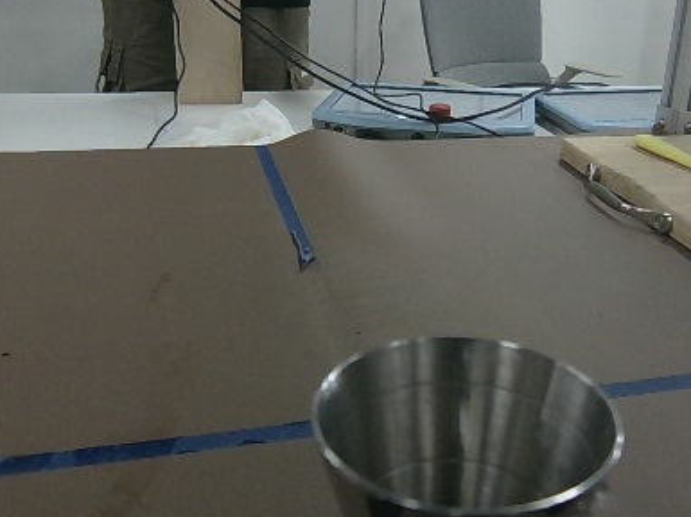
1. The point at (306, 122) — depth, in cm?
117.1 centimetres.
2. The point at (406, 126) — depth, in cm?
107.4 centimetres.
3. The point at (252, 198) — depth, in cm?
57.6 centimetres.
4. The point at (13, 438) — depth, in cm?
32.3 centimetres.
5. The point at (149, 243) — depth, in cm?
50.0 centimetres.
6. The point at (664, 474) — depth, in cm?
30.0 centimetres.
